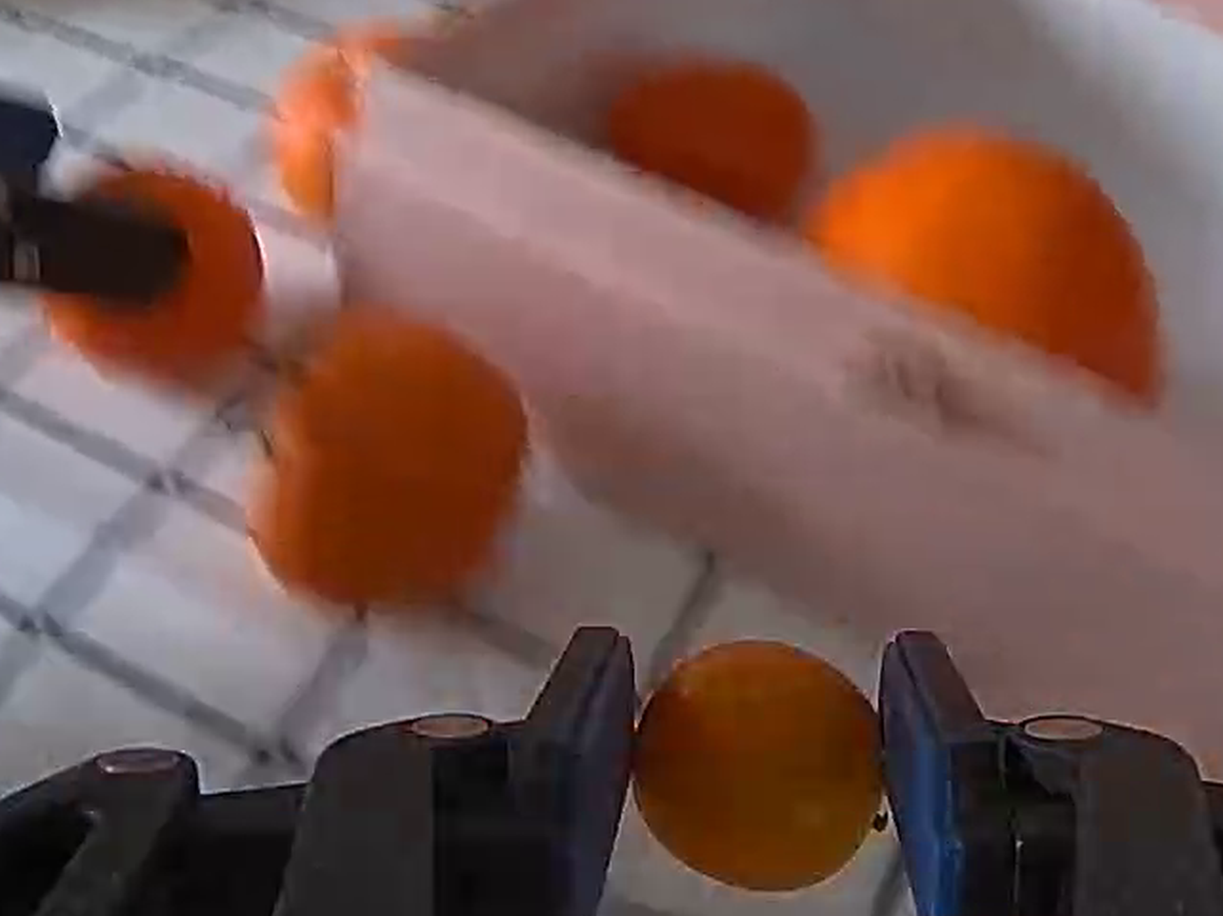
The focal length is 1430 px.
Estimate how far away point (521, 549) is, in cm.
24.6
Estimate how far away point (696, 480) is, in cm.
24.3
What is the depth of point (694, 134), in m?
0.306
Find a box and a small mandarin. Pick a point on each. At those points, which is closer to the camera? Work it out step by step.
Box: at (924, 418), depth ≈ 21.3 cm
Small mandarin: at (753, 758), depth ≈ 12.3 cm
Compare the depths: 12.3 < 21.3
Answer: small mandarin
